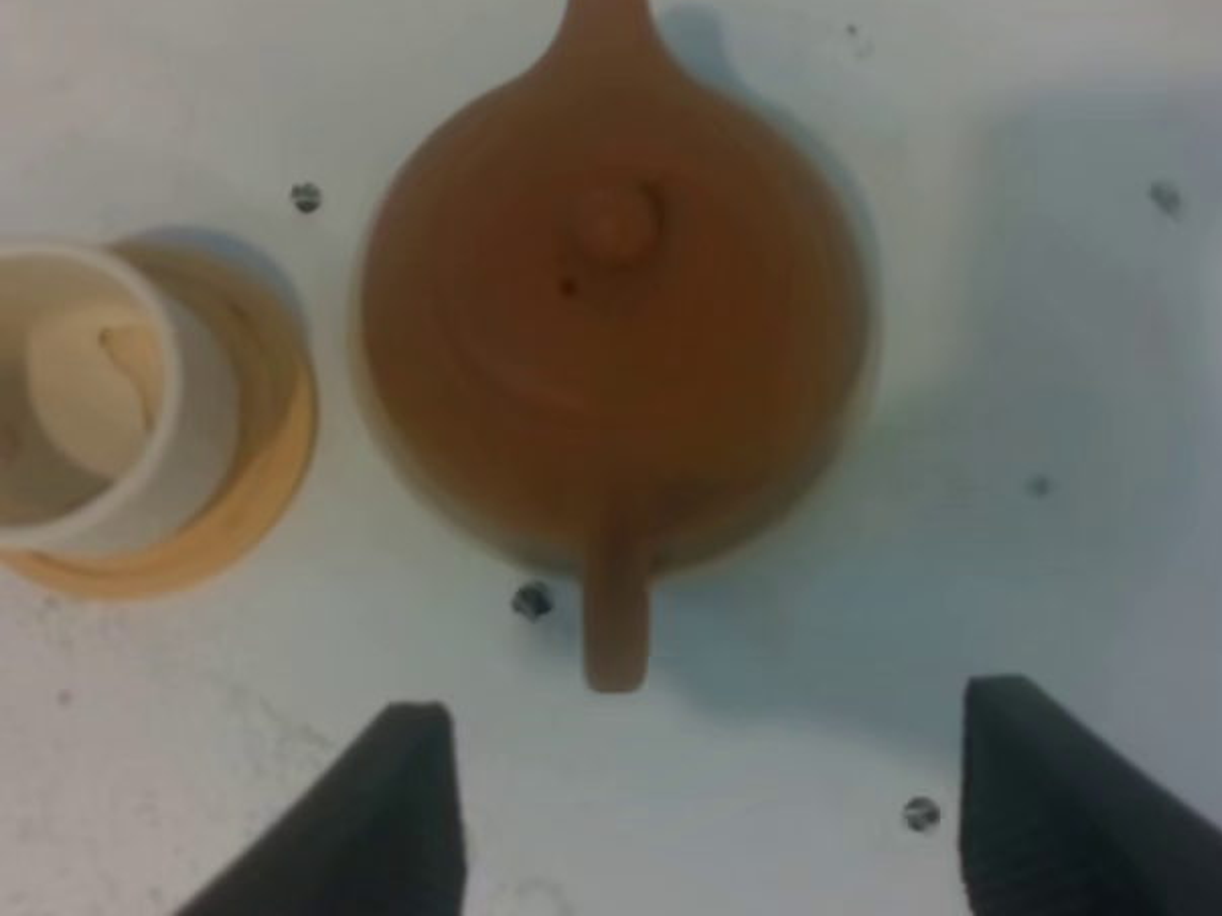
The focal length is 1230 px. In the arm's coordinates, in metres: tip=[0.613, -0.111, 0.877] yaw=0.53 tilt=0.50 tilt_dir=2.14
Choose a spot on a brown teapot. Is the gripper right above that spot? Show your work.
Brown teapot: at (615, 319)
Where the gripper would land: (655, 644)
Gap right in the picture ≈ -0.008 m
Gap up in the picture ≈ 0.054 m
Picture right, in the arm's axes = (cos(yaw), sin(yaw)) = (cos(0.53), sin(0.53)) = (0.863, 0.506)
Picture up, in the arm's axes = (-sin(yaw), cos(yaw)) = (-0.506, 0.863)
Move = gap right × picture right + gap up × picture up = -0.008 × (0.863, 0.506) + 0.054 × (-0.506, 0.863) = (-0.034, 0.043) m
New position = tip + move = (0.613, -0.111) + (-0.034, 0.043) = (0.579, -0.068) m
Distance to move = √((-0.034)² + 0.043²) = 0.055 m
Lined up (within 0.02 m)? 0.055 ≥ 0.02, so no
